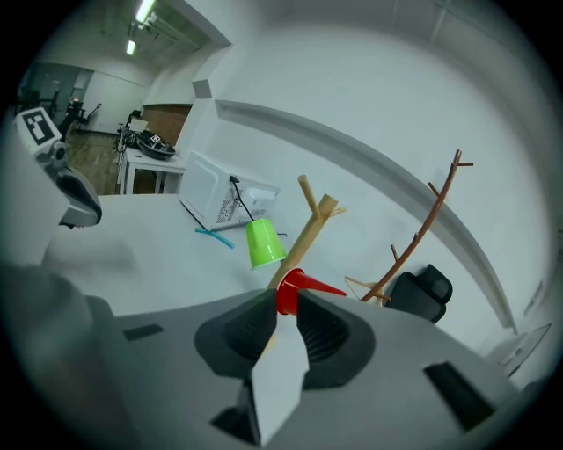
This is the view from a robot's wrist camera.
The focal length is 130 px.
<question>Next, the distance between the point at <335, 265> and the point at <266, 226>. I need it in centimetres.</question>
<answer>82.8 cm.</answer>
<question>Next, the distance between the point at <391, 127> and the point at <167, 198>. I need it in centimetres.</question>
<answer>127.1 cm.</answer>
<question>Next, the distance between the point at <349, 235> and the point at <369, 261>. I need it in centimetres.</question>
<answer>23.8 cm.</answer>
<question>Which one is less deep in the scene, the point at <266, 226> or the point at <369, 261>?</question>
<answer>The point at <266, 226>.</answer>
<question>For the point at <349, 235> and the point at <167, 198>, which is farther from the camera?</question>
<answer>The point at <349, 235>.</answer>
